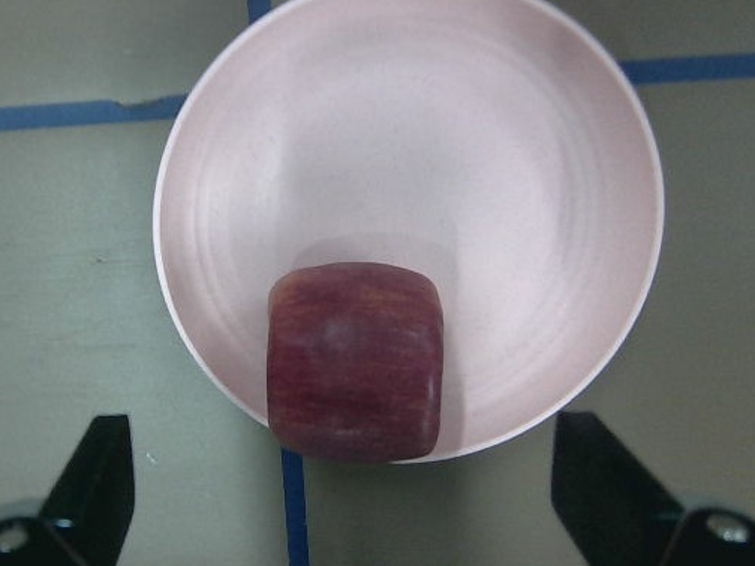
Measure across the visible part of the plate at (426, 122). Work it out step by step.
Physical size ≈ 19.4 cm
Edge pixels: (164, 153), (656, 262)
Size in pixels = sqrt((656 - 164)^2 + (262 - 153)^2) = 504 px
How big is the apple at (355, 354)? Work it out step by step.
Physical size ≈ 7.1 cm
Edge pixels: (355, 262), (355, 460)
Size in pixels = 460 - 262 = 198 px
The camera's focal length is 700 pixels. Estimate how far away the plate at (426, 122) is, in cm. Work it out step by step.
Depth = focal length * physical size / size in pixels = 700 * 19.4 / 504 = 26.9 cm
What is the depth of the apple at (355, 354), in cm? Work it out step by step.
Depth = focal length * physical size / size in pixels = 700 * 7.1 / 198 = 25.1 cm
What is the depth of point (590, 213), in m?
0.286
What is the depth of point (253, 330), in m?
0.304
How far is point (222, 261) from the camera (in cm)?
29.6
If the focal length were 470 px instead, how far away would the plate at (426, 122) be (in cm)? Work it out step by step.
Depth = focal length * physical size / size in pixels = 470 * 19.4 / 504 = 18.1 cm
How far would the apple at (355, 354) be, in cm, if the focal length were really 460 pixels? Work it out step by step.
Depth = focal length * physical size / size in pixels = 460 * 7.1 / 198 = 16.5 cm
